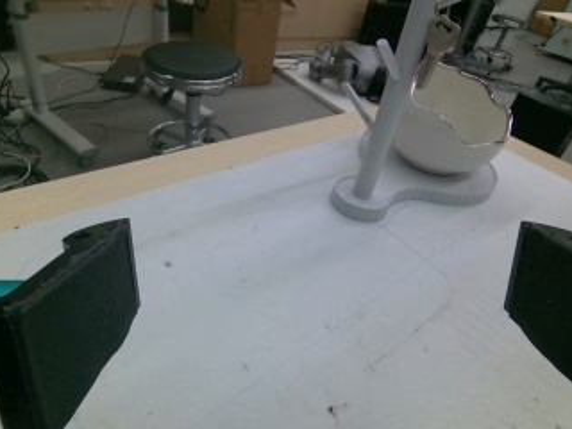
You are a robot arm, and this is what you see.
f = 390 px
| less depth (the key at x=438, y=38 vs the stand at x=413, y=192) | the key |
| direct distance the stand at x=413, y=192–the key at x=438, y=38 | 0.171 meters |
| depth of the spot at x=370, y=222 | 0.377 meters |
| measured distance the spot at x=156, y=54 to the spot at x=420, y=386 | 1.247 meters |
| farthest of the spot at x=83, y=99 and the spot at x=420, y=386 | the spot at x=83, y=99 |
